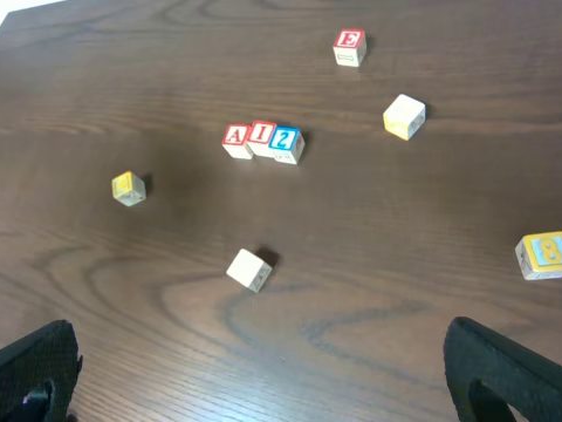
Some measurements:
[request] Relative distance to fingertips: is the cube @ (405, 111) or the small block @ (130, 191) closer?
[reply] Considering the cube @ (405, 111) and the small block @ (130, 191), the one nearest the gripper tips turns out to be the cube.
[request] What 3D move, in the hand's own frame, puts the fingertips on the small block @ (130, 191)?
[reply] In the end effector's own frame, reaching the small block @ (130, 191) takes a move of 16.3 cm left, 11.1 cm down and 38.0 cm forward.
